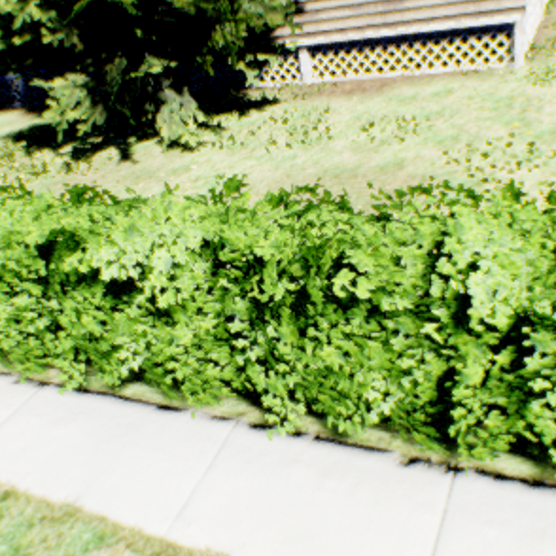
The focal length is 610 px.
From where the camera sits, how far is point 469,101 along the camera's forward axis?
1191 centimetres

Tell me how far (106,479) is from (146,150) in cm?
939

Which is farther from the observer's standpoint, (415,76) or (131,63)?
(415,76)

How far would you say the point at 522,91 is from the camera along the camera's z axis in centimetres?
1183

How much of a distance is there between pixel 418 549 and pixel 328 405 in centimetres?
117

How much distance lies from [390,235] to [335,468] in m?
1.83

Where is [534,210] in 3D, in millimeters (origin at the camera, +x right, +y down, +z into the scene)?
(1733, -454, 4156)

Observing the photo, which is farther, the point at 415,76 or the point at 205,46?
the point at 415,76

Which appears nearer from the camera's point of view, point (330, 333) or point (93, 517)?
point (330, 333)

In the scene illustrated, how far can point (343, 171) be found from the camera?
32.4ft

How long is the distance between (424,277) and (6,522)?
11.8 feet

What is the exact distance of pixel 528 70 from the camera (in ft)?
42.3

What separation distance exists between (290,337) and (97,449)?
197cm

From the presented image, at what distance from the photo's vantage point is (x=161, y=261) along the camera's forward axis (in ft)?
14.6

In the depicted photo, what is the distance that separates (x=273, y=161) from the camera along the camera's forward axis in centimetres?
1089

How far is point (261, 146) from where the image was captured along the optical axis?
1176cm

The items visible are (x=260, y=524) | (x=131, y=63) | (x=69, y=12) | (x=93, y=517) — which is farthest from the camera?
(x=131, y=63)

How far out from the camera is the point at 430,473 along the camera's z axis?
14.1ft

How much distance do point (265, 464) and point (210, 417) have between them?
779 mm

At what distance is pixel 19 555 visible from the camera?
4.26 metres

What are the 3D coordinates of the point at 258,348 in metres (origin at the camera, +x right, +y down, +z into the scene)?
(-0.16, 0.54, 4.61)

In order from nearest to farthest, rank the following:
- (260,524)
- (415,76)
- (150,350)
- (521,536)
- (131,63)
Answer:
(521,536) → (260,524) → (150,350) → (131,63) → (415,76)

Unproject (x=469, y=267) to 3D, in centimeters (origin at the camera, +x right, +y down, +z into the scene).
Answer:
(115, -6, 367)
